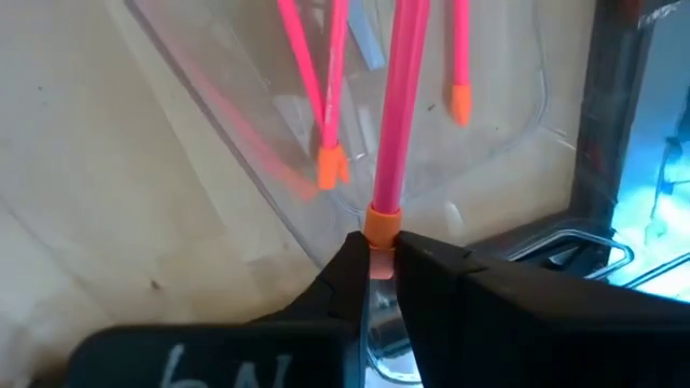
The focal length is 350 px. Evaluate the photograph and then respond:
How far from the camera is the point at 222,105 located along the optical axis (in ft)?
0.583

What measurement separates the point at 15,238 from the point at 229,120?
0.134 m

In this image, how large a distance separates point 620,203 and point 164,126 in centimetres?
29.8

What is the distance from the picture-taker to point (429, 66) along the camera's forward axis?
190 millimetres

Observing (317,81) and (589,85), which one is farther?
(589,85)

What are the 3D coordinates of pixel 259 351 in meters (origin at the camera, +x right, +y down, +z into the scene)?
(-0.008, 0.015, 0.034)

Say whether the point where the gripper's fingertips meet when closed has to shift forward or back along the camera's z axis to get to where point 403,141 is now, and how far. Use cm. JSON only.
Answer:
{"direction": "back", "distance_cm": 1.8}

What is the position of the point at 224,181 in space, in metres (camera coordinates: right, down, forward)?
(-0.069, -0.006, 0.198)

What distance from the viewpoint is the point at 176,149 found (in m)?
0.183

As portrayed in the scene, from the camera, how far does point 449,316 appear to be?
0.214ft

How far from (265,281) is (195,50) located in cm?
15.0

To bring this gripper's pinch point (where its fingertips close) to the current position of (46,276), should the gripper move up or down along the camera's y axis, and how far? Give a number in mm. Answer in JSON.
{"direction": "down", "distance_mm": 30}

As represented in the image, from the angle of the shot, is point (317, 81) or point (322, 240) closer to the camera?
point (317, 81)

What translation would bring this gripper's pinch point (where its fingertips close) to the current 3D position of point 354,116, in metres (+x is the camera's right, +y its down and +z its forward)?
(-0.006, -0.061, 0.086)

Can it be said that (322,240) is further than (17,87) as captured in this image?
Yes

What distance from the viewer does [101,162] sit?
0.585ft

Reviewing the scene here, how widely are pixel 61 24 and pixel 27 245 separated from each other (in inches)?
4.81

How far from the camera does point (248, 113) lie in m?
0.183

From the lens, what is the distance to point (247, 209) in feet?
0.688

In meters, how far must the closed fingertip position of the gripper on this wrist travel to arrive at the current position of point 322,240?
0.128

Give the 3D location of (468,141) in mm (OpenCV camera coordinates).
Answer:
(77, -32, 219)

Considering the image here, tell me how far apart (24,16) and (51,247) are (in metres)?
0.119

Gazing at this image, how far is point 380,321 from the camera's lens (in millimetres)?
264

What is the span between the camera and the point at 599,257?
0.902ft

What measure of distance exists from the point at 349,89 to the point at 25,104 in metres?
0.152
